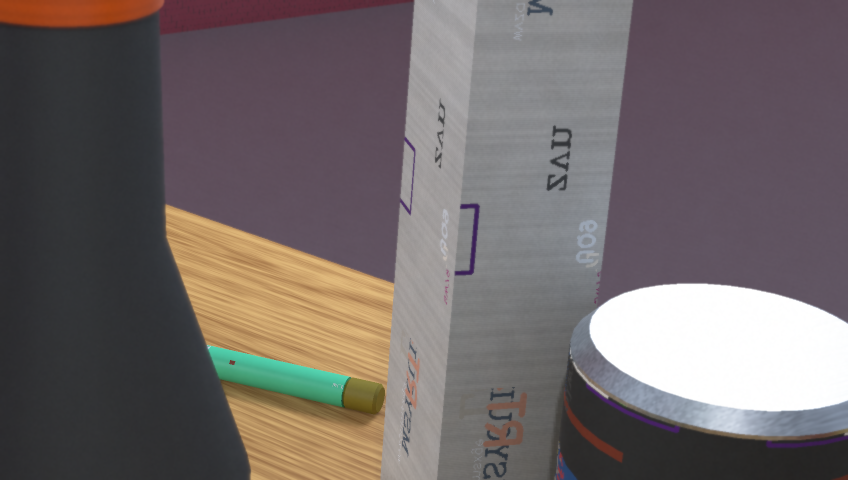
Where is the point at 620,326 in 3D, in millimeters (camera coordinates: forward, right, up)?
(417, 45, -20)

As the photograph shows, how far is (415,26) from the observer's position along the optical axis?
45.8 cm

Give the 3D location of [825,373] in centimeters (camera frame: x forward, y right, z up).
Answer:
(40.2, 8.9, -3.0)

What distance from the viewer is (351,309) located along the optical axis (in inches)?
26.79

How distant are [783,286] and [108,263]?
223.1 cm

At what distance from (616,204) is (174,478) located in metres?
2.425

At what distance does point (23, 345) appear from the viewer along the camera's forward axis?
25.5cm

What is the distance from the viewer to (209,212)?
252.3 cm

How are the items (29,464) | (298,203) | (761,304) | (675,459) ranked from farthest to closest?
(298,203) > (761,304) > (675,459) > (29,464)

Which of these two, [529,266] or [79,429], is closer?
[79,429]

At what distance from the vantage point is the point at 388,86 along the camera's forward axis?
3124 millimetres

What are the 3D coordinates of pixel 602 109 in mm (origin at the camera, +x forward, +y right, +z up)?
(430, 42, 31)

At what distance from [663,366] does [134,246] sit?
17.0cm

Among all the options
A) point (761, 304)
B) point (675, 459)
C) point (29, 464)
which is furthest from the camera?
point (761, 304)

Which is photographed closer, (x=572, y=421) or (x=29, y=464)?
(x=29, y=464)

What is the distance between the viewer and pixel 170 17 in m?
3.316

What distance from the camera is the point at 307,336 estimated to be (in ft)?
2.152

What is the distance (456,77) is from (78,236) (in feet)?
0.612

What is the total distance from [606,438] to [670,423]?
1.8 cm

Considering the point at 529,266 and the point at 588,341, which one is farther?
the point at 529,266

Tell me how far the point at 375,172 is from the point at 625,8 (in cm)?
230.3

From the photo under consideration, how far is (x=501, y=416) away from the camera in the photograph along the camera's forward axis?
0.455 m

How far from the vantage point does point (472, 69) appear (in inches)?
16.39
